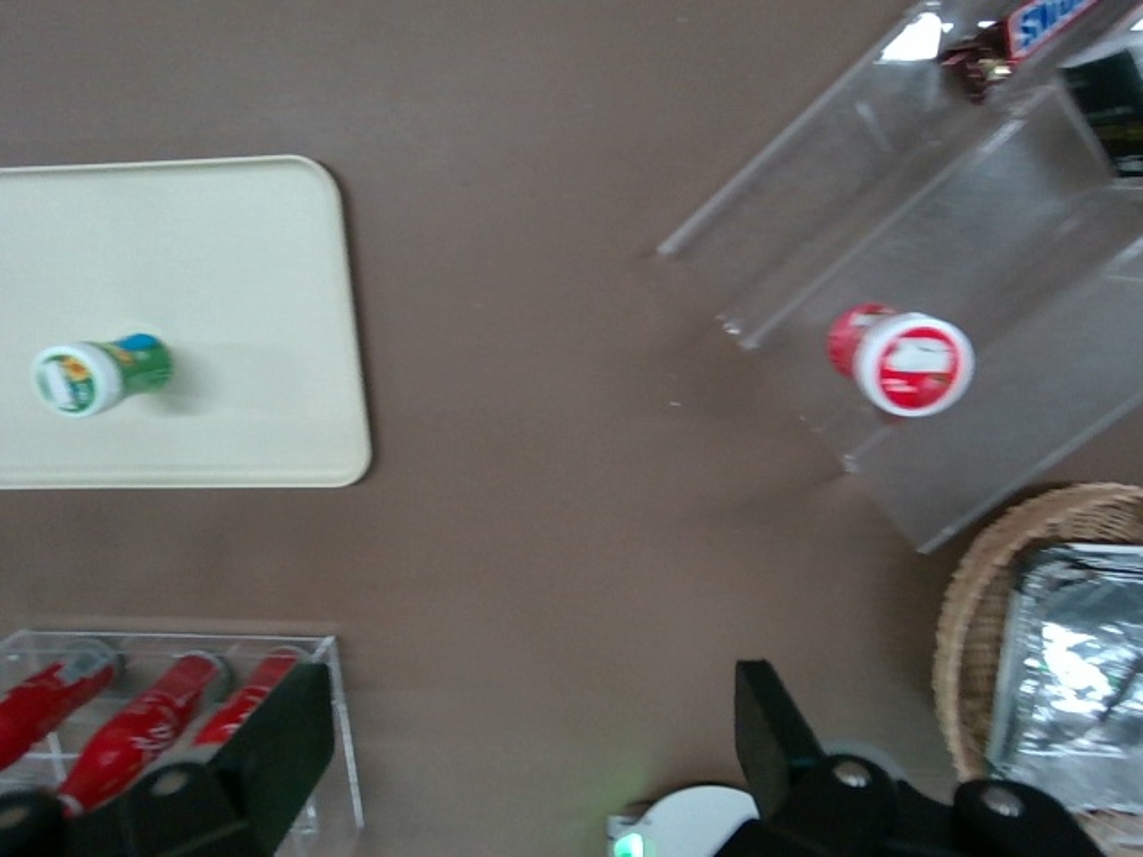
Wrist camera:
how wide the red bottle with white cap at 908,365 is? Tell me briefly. Probably around 2.1 in.
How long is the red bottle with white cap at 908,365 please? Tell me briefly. around 3.3 in
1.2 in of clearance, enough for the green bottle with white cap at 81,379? No
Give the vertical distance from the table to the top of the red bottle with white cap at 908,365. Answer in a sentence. It reaches 6.9 in.
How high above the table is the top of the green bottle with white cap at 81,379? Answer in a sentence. Its top is 3.3 in up.
